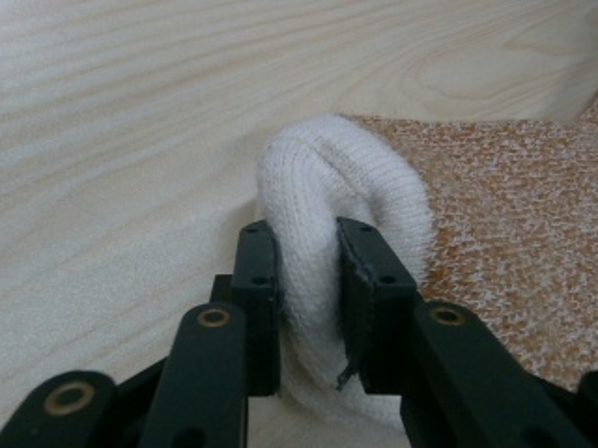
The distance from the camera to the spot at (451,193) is 0.149m.
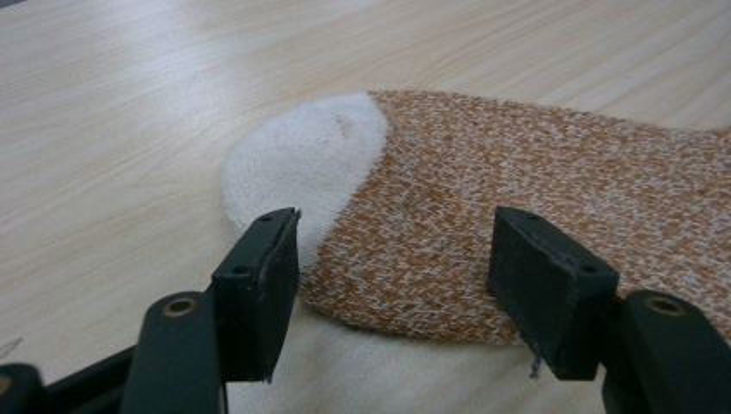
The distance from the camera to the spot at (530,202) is 0.112m.
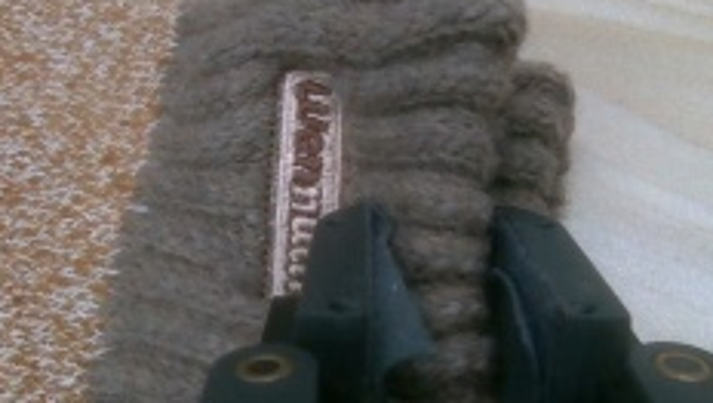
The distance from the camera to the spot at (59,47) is 0.162m.
